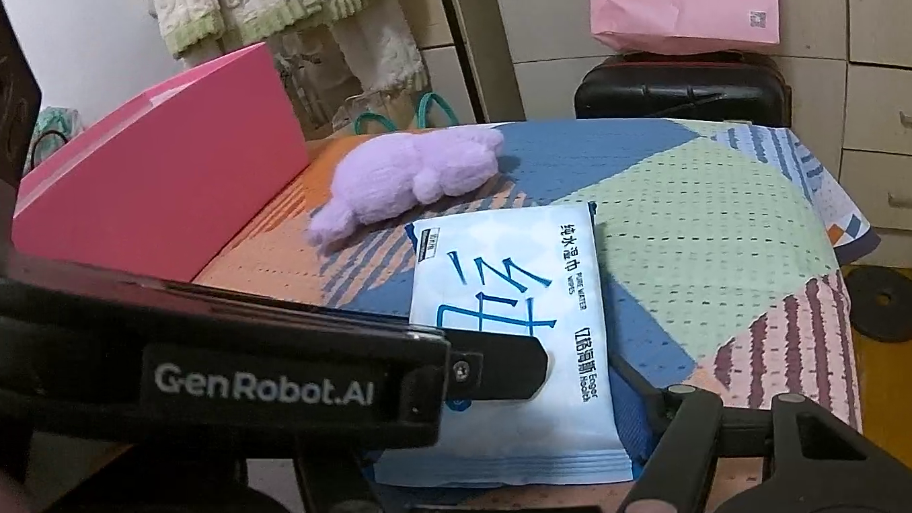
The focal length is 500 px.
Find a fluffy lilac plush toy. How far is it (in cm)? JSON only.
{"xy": [399, 170], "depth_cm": 25.8}
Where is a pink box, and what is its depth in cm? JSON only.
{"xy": [157, 185], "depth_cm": 25.0}
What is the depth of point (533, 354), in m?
0.129
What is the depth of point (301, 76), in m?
1.338
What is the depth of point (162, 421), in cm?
5.1
